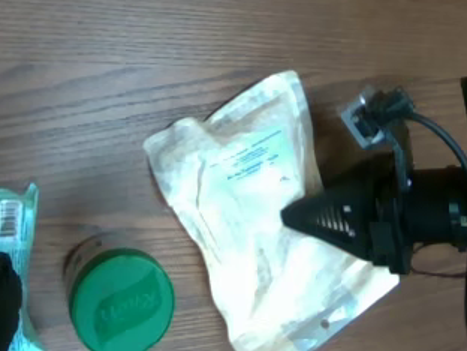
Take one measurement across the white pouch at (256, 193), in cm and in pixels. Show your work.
Physical span ≈ 22.4 cm
Opposite edges: (216, 112), (328, 338)
Apparent span = √((328 - 216)² + (338 - 112)²) = 252 px
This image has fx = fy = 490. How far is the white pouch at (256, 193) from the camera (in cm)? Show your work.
Depth = focal length × physical span / apparent span = 490 × 22.4 / 252 = 43.6 cm
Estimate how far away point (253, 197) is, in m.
0.404
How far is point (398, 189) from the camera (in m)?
0.358
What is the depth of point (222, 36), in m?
0.436
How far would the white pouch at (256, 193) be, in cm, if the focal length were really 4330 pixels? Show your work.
Depth = focal length × physical span / apparent span = 4330 × 22.4 / 252 = 384.9 cm
